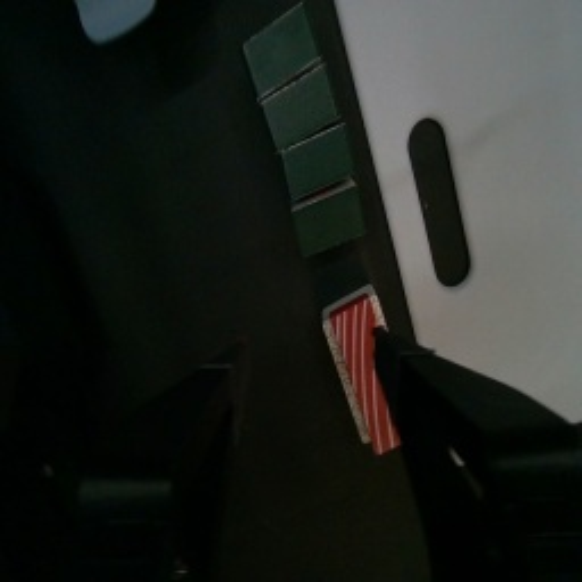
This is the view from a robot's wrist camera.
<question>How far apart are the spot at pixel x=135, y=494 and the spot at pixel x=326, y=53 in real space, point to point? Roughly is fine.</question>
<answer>about 21cm</answer>
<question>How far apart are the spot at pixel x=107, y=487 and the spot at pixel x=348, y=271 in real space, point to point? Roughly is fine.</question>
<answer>about 19cm</answer>
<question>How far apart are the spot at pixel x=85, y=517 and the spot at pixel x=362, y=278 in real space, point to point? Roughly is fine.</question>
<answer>about 20cm</answer>
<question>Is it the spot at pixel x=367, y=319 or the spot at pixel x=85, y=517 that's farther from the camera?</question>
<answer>the spot at pixel x=367, y=319</answer>
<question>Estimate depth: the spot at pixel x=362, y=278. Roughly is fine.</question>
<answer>about 24cm</answer>
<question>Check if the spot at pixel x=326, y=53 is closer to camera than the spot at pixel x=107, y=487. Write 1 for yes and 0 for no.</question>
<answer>0</answer>
